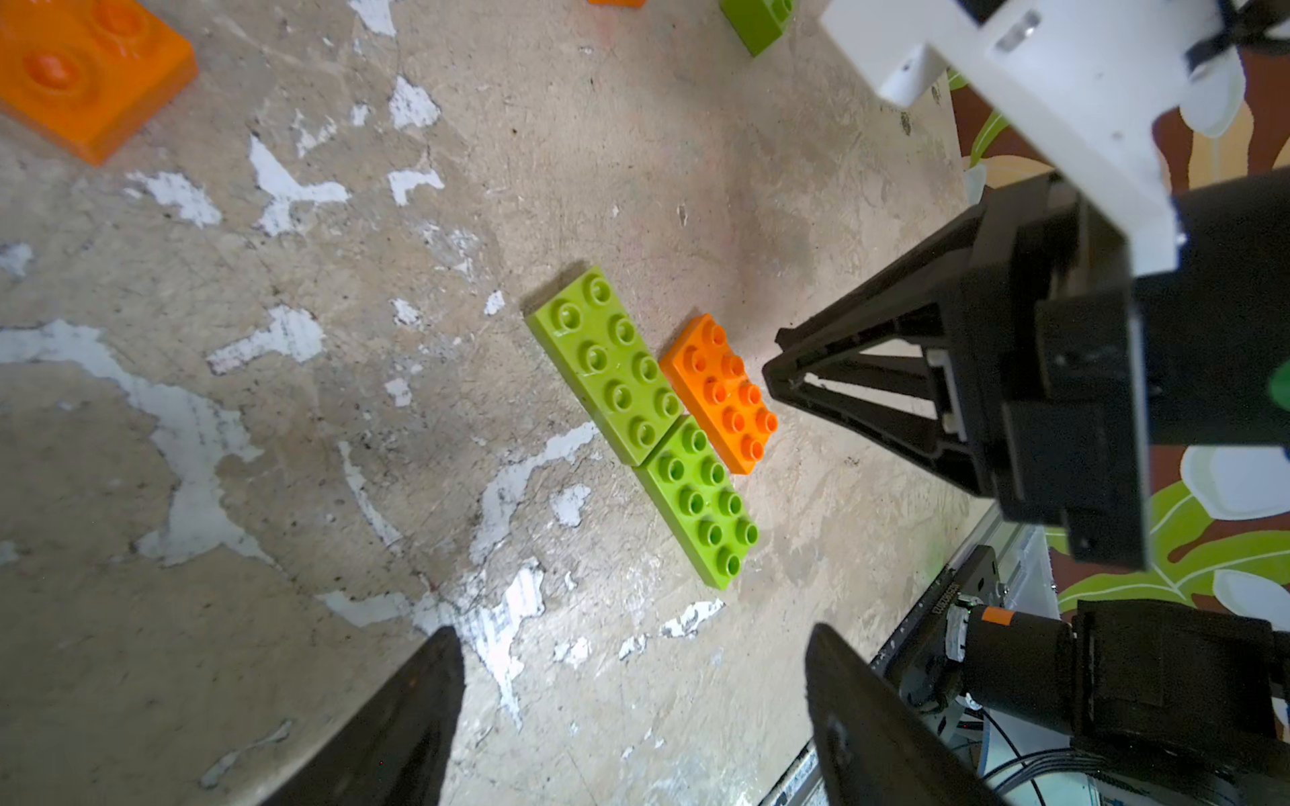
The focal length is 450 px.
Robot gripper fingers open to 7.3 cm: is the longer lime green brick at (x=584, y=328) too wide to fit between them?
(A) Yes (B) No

B

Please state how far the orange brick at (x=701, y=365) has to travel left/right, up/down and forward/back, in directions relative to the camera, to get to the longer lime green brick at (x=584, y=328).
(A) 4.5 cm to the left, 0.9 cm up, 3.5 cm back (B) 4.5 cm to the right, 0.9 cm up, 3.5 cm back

A

